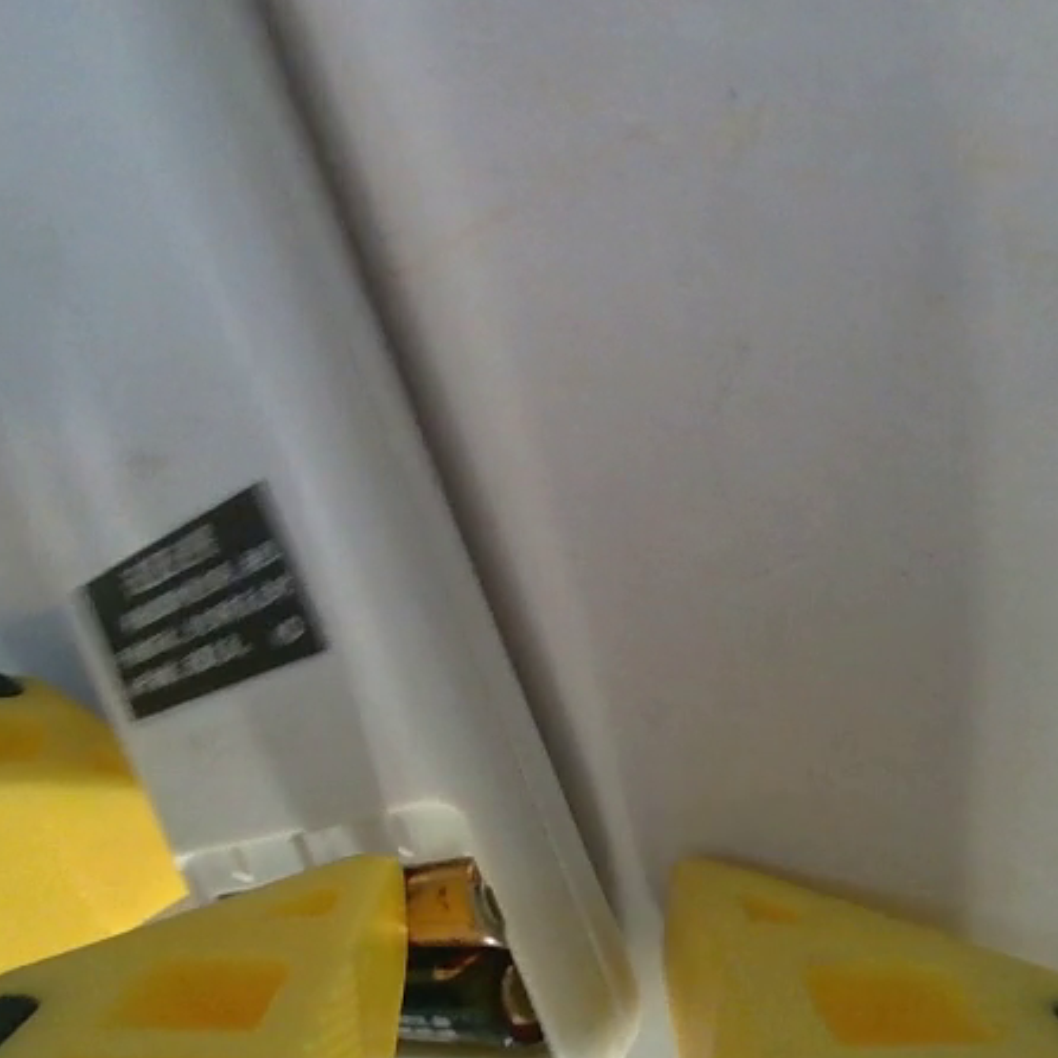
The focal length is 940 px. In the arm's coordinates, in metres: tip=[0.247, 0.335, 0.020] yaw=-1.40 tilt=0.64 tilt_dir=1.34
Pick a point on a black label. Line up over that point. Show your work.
Black label: at (202, 613)
Going straight down, the gripper lands at: (540, 900)
Gap right in the image ≈ -0.036 m
Gap up in the image ≈ 0.027 m
Image right, in the arm's axes = (cos(yaw), sin(yaw)) = (cos(-1.40), sin(-1.40)) = (0.170, -0.985)
Image up, in the arm's axes = (-sin(yaw), cos(yaw)) = (0.985, 0.170)
Move = gap right * image right + gap up * image up = -0.036 * (0.170, -0.985) + 0.027 * (0.985, 0.170) = (0.020, 0.040) m
Target = tip + move = (0.247, 0.335) + (0.020, 0.040) = (0.267, 0.375) m
Distance to move = sqrt(0.020^2 + 0.040^2) = 0.045 m
Already lined up (within 0.02 m)? 0.045 >= 0.02, so no
